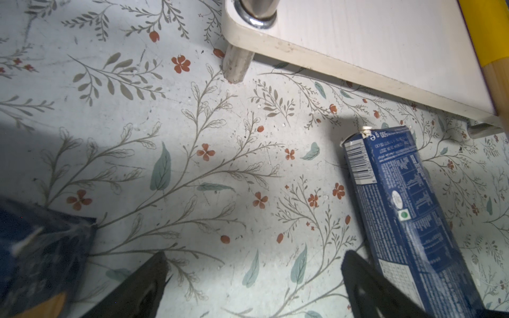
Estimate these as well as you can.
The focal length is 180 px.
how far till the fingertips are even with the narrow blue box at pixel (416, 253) Approximately 0.034 meters.
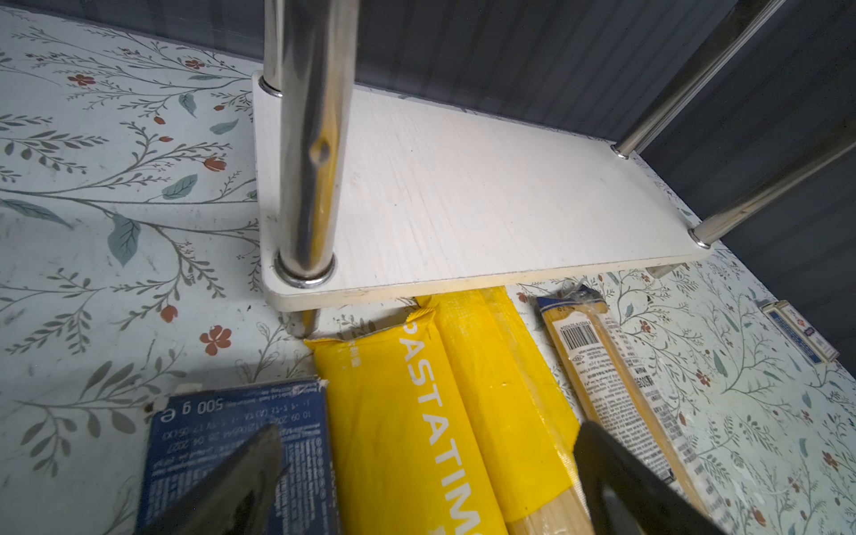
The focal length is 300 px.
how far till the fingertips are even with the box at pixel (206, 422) Approximately 0.026 meters.
